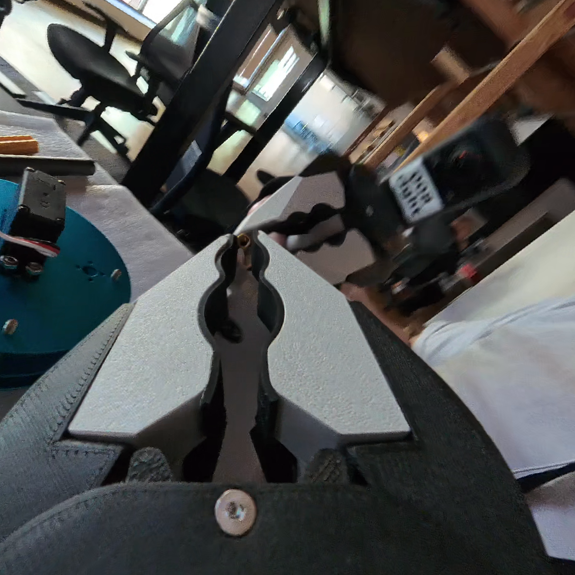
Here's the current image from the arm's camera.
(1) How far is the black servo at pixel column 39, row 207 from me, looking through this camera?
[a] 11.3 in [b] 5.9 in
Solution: b
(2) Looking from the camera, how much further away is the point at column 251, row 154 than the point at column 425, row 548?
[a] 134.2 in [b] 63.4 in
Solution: b
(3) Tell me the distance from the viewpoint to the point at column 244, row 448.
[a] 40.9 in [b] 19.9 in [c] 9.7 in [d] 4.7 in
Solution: c
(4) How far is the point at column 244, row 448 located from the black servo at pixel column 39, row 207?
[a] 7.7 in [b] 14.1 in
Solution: a
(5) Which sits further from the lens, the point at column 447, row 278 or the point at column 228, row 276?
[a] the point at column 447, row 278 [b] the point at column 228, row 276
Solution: a
